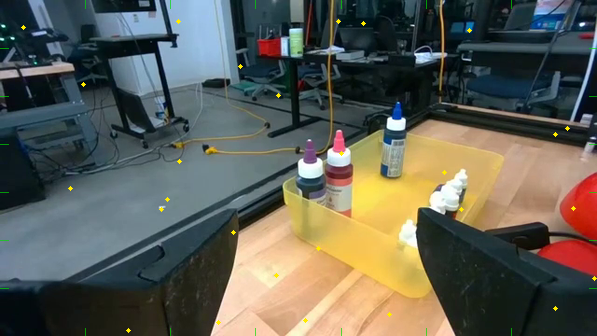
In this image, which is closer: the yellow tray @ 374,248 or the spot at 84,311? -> the spot at 84,311
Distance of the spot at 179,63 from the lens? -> around 14.2 feet
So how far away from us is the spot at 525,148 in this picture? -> around 1.9 feet
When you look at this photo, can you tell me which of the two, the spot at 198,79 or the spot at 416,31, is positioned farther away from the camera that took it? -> the spot at 198,79
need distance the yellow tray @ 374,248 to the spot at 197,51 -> around 15.5 feet
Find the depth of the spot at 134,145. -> around 10.0 feet
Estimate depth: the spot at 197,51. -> around 14.3 feet
